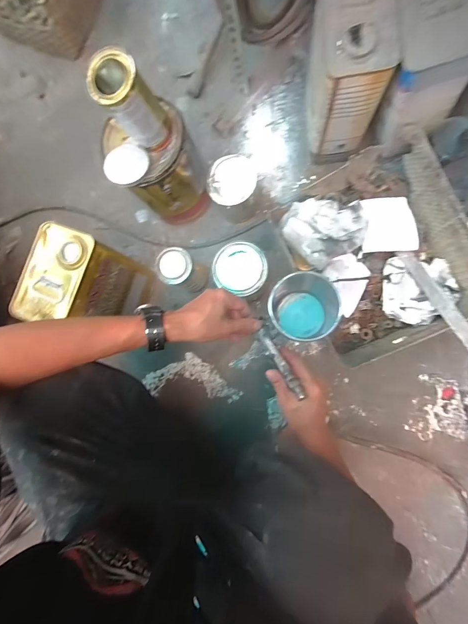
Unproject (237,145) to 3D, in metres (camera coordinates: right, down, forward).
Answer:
(0.008, -0.395, 0.707)

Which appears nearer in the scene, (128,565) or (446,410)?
(128,565)

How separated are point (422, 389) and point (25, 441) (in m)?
0.69

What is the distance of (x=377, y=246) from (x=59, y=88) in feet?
3.11

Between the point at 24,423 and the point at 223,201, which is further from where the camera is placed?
the point at 223,201

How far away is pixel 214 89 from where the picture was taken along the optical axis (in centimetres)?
72.1

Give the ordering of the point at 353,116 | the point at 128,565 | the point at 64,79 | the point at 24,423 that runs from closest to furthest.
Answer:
the point at 128,565, the point at 24,423, the point at 353,116, the point at 64,79

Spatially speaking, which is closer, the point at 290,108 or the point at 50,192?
the point at 290,108

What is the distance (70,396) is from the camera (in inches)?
13.37

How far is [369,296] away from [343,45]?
0.41m

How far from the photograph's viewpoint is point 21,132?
847 millimetres

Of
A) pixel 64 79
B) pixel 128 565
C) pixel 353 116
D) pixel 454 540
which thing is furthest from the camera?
pixel 64 79

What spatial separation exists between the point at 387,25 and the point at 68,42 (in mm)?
765

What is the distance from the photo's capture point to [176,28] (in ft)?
2.46

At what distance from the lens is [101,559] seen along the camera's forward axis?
0.794 feet

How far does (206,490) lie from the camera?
0.60 metres

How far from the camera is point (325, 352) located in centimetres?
63.0

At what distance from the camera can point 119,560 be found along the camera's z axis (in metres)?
0.25

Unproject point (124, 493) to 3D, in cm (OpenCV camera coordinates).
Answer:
(-14.7, 24.4, 39.3)

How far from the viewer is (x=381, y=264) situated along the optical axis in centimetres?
61.0

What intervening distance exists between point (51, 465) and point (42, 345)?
0.14m

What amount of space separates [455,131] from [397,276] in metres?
0.28

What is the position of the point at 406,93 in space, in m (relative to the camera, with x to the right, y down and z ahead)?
(0.267, -0.337, 0.460)
